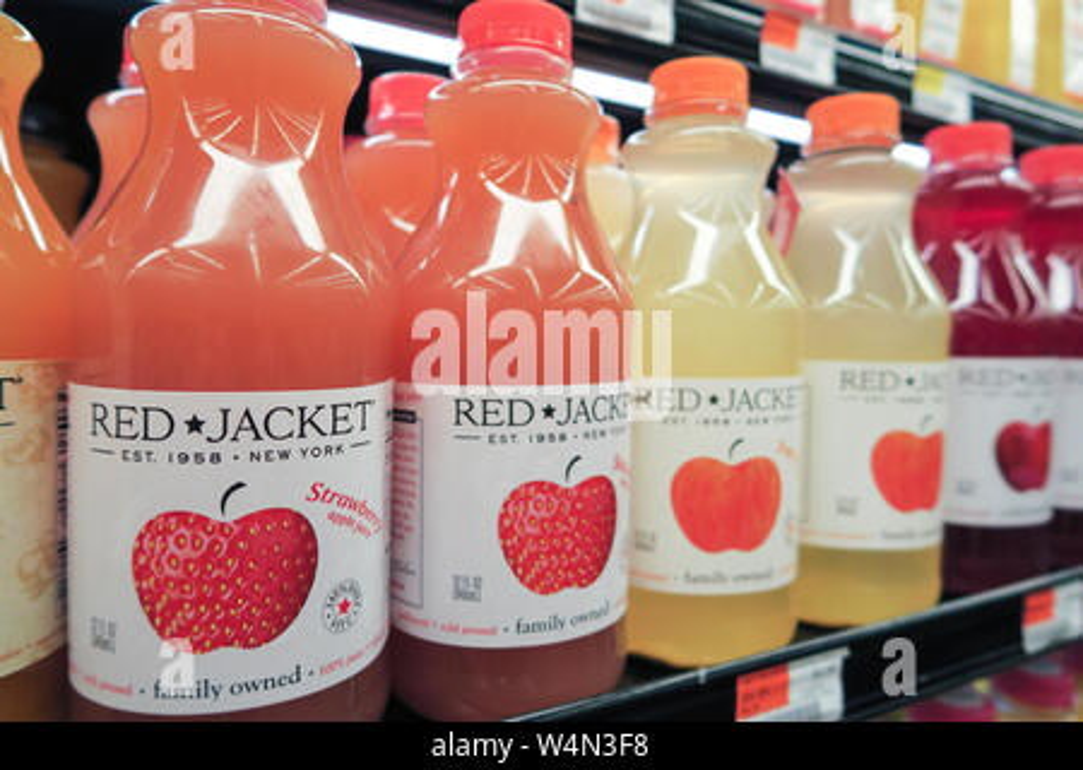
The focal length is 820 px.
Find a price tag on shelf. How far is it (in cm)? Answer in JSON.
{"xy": [795, 691], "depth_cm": 32.8}
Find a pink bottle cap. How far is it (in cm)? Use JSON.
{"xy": [971, 145], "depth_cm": 43.1}
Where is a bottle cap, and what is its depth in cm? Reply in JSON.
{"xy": [699, 87], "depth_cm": 33.3}
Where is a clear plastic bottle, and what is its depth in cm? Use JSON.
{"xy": [711, 381], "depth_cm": 31.8}
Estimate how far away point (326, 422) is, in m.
0.245
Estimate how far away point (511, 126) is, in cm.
29.9
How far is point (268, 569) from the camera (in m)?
0.240
